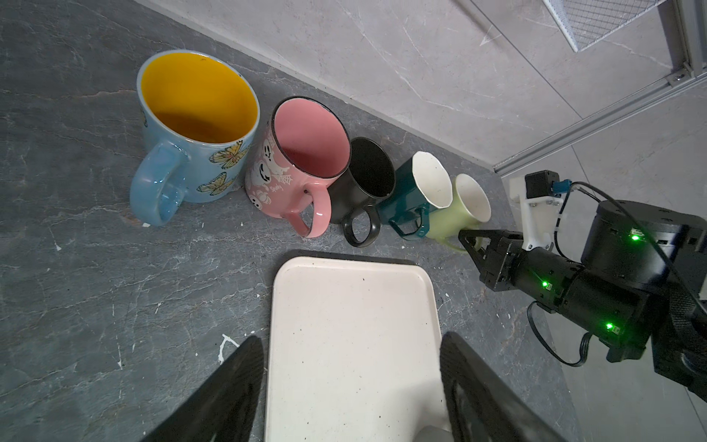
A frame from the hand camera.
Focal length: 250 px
If a crop box centered on the pink mug near column 300, row 129 were slid until it was centered on the green mug near column 467, row 212, would it slide right or left? Answer: right
If a waterline drawn on the image rose steadily from its bottom edge, which of the pink mug near column 300, row 129 or the green mug near column 467, row 212 would it reach last? Answer: the pink mug
Would light from a torch held at the pink mug near column 300, row 129 have to travel right or left across the picture to reach the green mug near column 467, row 212? Answer: right
